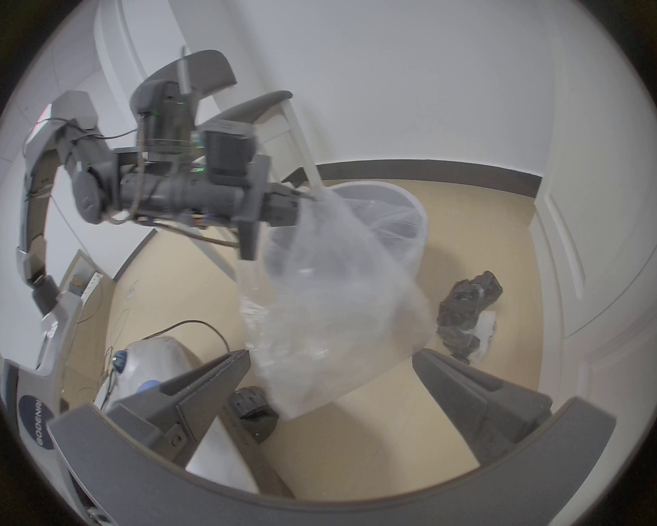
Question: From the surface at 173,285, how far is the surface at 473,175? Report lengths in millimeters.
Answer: It's about 1489 mm.

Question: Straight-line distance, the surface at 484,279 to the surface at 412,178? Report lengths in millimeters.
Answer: Estimated: 643 mm.

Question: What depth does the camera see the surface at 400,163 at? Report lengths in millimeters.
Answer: The surface at 400,163 sits about 652 mm away.

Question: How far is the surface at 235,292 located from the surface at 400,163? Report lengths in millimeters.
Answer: roughly 822 mm

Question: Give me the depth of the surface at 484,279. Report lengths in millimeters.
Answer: Roughly 187 mm from the viewpoint.

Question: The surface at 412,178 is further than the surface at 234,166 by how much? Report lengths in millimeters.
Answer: Close to 562 mm.

